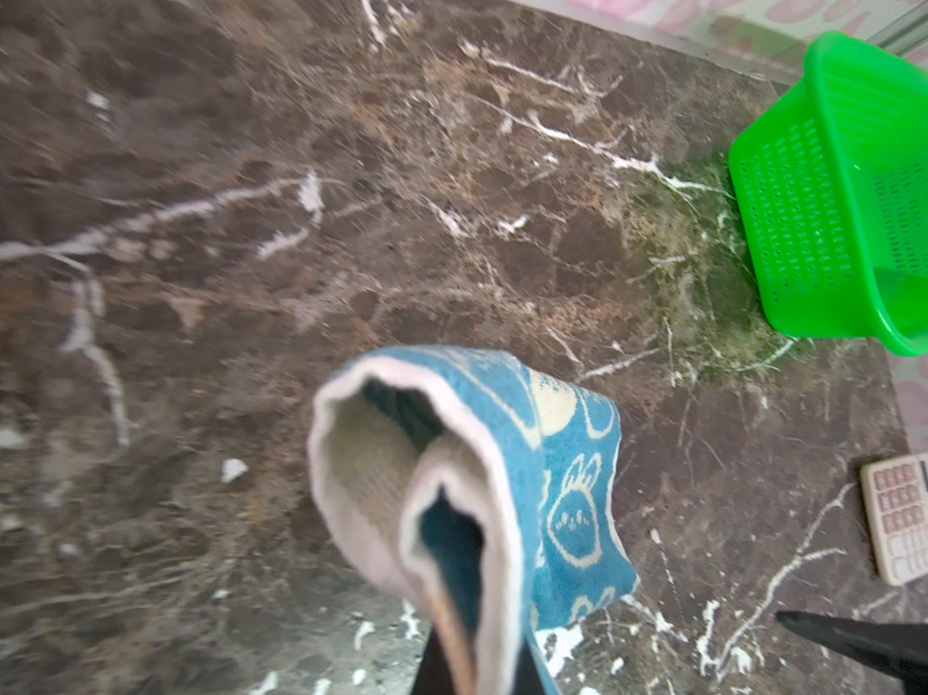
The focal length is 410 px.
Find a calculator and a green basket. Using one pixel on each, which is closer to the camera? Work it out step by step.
Calculator: pixel (917, 495), depth ~ 45.9 cm
Green basket: pixel (836, 244), depth ~ 33.4 cm
Depths: 33.4 < 45.9
Closer: green basket
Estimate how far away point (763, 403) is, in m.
0.393
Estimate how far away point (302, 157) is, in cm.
23.1
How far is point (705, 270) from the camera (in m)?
0.382
